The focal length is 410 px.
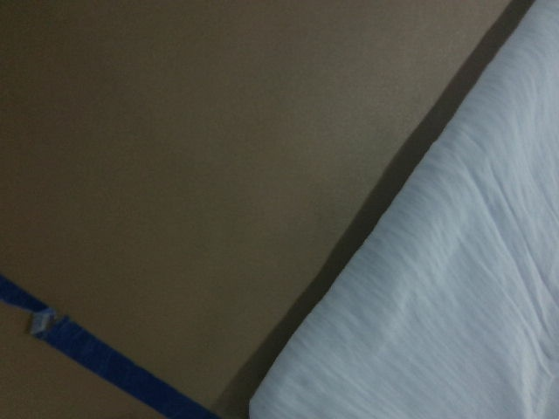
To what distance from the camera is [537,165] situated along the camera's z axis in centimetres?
21.6

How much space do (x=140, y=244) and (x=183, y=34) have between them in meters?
0.07

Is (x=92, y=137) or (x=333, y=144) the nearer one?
(x=92, y=137)

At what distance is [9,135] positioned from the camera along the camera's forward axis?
0.12 metres

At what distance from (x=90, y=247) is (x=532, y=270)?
0.724 ft

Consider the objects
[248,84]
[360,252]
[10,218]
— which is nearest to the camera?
[10,218]

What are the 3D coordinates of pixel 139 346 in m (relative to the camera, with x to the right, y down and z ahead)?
(-0.050, 0.048, 0.146)

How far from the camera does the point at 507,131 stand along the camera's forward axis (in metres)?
0.20

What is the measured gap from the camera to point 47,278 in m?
0.13

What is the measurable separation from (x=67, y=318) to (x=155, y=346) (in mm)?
31

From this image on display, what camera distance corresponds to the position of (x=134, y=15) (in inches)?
5.35

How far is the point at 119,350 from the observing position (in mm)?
143

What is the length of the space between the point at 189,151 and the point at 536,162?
7.20 inches

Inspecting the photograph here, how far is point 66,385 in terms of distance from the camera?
138 mm

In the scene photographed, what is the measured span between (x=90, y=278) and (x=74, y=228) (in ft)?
0.06

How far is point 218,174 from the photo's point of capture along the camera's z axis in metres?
0.15

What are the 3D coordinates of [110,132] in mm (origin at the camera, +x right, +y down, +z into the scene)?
(-57, -27, 136)

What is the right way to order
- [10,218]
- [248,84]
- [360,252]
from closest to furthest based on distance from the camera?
[10,218]
[248,84]
[360,252]

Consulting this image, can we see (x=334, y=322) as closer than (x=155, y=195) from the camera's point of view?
No

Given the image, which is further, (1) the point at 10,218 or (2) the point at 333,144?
(2) the point at 333,144

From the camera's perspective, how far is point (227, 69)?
0.15 meters

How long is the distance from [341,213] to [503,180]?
93mm

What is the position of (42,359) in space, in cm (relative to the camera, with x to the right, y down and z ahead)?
(-7.9, 4.9, 13.4)
